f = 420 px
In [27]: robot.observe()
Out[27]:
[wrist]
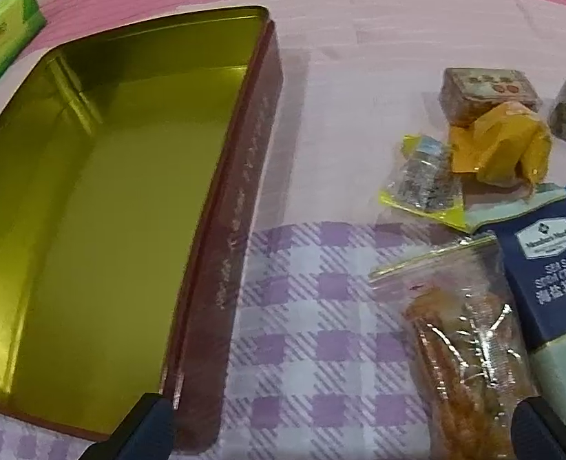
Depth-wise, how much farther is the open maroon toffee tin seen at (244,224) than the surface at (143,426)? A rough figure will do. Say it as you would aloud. Twelve centimetres.
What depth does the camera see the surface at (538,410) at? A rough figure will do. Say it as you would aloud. Eight centimetres.
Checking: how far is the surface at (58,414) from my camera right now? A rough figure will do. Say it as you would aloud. Eighteen centimetres.
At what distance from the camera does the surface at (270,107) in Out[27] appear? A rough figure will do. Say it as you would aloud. Twenty-four centimetres.
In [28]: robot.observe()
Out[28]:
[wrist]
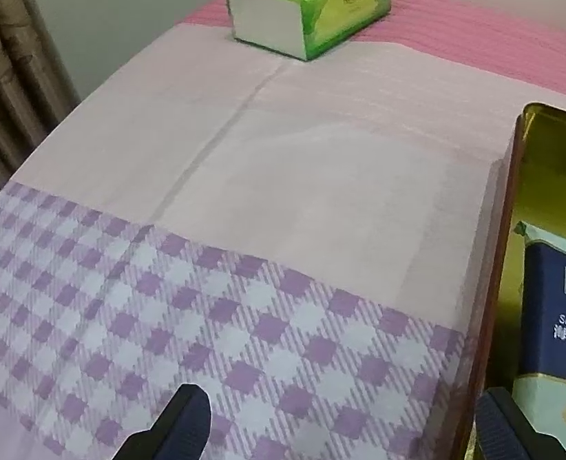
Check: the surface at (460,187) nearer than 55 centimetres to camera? Yep.
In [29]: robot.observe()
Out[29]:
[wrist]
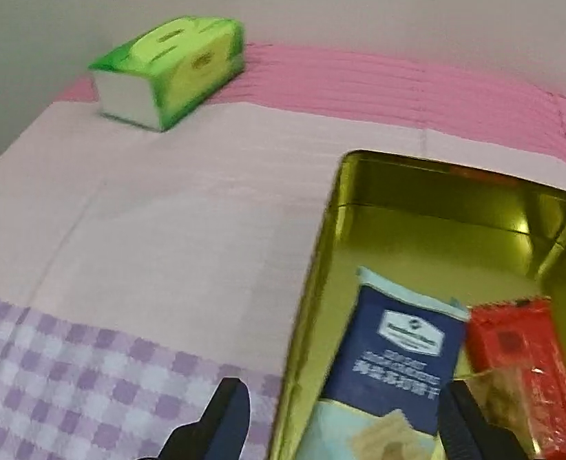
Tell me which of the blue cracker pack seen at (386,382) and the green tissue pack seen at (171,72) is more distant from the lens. The green tissue pack.
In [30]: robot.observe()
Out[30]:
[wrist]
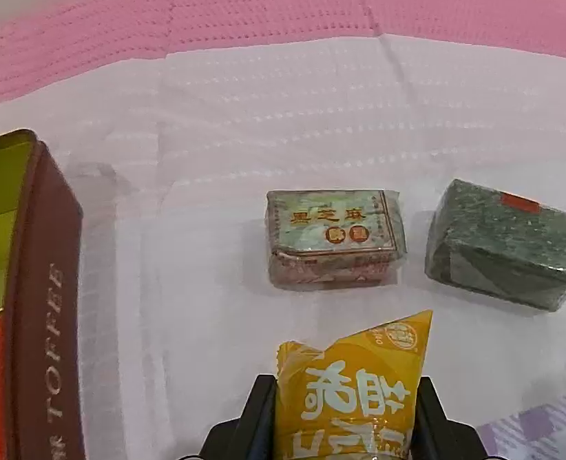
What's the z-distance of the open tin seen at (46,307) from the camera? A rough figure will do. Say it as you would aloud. Fourteen centimetres.
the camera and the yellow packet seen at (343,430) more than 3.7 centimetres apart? Yep.
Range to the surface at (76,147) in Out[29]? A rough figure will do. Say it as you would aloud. Thirty-seven centimetres.
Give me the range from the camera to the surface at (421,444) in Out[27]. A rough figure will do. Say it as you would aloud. Fourteen centimetres.
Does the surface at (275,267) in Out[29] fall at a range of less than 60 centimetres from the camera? Yep.
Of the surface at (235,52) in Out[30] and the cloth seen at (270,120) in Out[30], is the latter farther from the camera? Nope.
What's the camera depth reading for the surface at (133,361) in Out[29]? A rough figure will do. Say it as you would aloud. Twenty-two centimetres.
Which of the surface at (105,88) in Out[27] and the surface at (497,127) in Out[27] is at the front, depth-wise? The surface at (497,127) in Out[27].
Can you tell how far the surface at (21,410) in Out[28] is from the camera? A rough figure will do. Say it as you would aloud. Nineteen centimetres.
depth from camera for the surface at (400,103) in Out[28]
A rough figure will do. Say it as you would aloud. Twenty-nine centimetres.
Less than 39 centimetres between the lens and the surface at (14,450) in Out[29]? Yep.
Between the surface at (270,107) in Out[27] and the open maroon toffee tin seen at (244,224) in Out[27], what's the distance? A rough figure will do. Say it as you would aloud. Eight centimetres.
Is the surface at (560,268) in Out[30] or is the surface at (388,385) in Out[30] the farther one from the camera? The surface at (560,268) in Out[30].
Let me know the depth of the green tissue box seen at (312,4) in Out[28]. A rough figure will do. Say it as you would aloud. Thirty-one centimetres.
